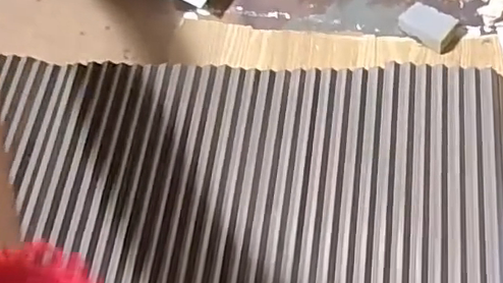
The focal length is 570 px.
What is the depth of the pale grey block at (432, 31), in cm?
63.8
